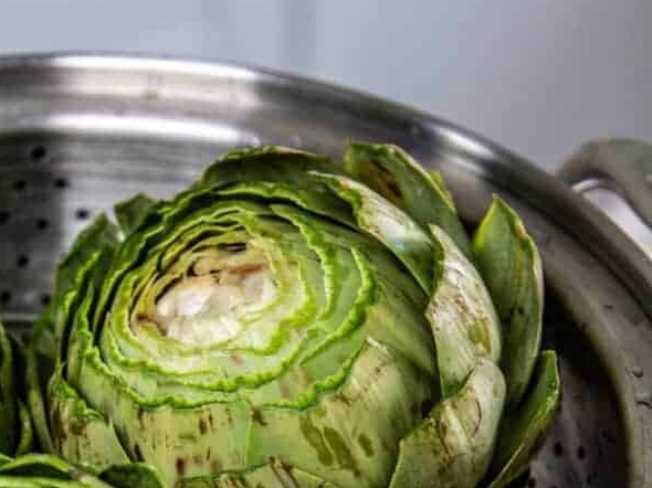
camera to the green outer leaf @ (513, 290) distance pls 467 mm
